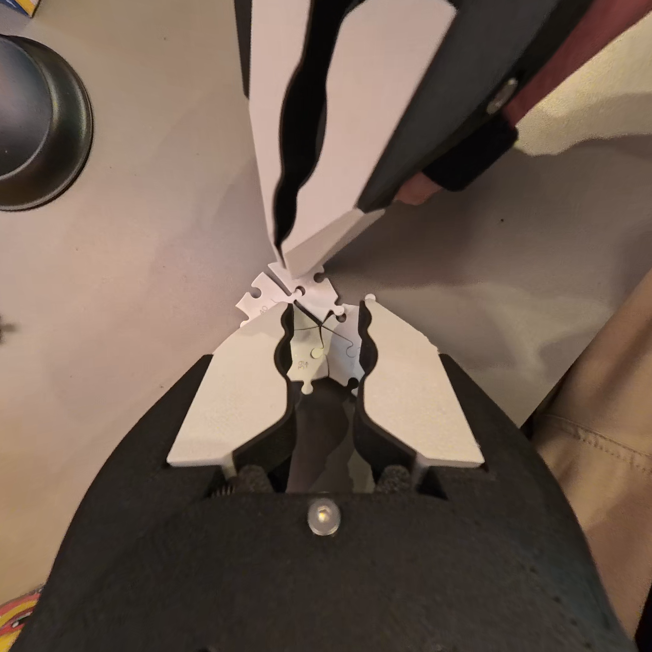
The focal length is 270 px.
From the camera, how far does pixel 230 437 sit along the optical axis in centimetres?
6.6

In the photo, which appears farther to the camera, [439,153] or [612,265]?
[612,265]

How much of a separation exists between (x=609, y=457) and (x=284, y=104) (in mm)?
240

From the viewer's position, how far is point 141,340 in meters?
0.15

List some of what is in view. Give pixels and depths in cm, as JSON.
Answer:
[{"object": "dark round bowl", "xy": [32, 123], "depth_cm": 13.6}]

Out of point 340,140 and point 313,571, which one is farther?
point 340,140

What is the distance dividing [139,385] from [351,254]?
0.14 metres

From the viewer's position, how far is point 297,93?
3.19 inches

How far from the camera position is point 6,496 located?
15.4cm

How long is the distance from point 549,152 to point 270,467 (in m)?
0.20

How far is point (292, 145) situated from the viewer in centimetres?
9.2

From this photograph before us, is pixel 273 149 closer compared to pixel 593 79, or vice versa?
pixel 273 149

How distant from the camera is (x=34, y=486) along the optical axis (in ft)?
0.51

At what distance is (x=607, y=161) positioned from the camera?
142 millimetres

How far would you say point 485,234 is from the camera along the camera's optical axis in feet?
0.48

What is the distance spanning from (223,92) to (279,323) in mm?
134

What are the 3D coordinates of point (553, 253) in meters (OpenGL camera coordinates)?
(0.120, 0.038, -0.144)

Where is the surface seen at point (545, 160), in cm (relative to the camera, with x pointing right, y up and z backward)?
(11.5, 8.6, -14.3)
